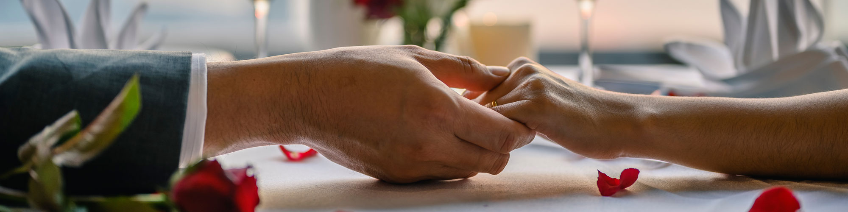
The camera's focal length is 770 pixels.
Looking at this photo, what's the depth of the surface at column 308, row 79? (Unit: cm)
approx. 62.3cm
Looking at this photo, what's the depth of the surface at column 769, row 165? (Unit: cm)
approx. 66.1cm
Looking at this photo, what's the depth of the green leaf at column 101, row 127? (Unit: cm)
approx. 37.9cm
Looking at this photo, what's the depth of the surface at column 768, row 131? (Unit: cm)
approx. 66.6cm
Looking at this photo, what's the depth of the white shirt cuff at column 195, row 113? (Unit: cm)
approx. 56.8cm
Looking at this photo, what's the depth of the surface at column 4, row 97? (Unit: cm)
approx. 50.5cm
